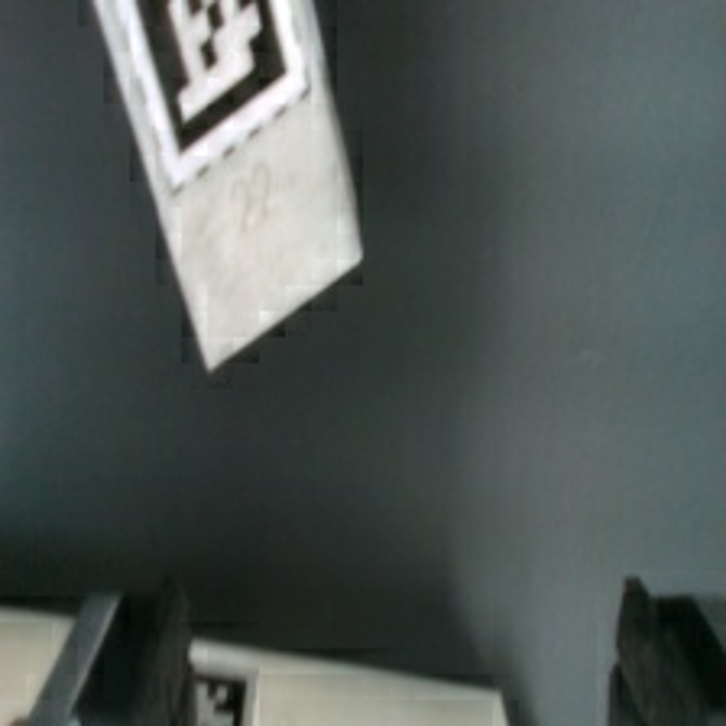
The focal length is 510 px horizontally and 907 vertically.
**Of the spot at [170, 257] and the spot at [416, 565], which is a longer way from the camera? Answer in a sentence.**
Comparing how far the spot at [170, 257] and the spot at [416, 565] are from the camera, the farther is the spot at [416, 565].

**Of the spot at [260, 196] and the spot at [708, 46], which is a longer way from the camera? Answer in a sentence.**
Comparing how far the spot at [260, 196] and the spot at [708, 46] are from the camera, the farther is the spot at [708, 46].

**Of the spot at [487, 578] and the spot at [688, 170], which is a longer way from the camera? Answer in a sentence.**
Comparing how far the spot at [487, 578] and the spot at [688, 170] are from the camera, the farther is the spot at [487, 578].

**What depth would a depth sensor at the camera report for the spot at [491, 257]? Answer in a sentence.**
From the viewpoint of this photo, the spot at [491, 257] is 12.4 centimeters away.

